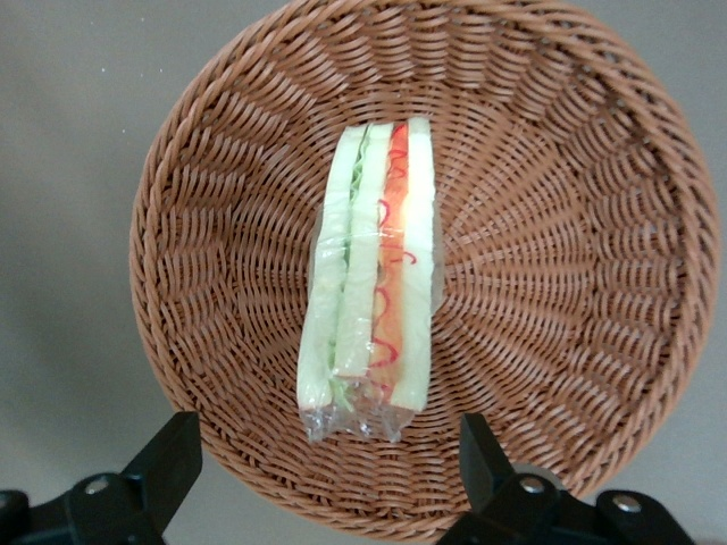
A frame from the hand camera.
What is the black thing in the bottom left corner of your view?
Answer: One of my gripper's fingers
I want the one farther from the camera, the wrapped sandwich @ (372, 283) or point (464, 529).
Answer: the wrapped sandwich @ (372, 283)
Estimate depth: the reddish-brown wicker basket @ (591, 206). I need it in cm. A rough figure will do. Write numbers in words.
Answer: twenty-five centimetres
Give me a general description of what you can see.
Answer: I'm looking down at a round, brown woven basket on a plain grey surface. Inside it is a sandwich in clear plastic wrap, with white bread, some green leaf and an orange filling with red squiggles. The two black fingers of my gripper show at the bottom of the view.
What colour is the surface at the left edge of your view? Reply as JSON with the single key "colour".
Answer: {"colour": "grey"}
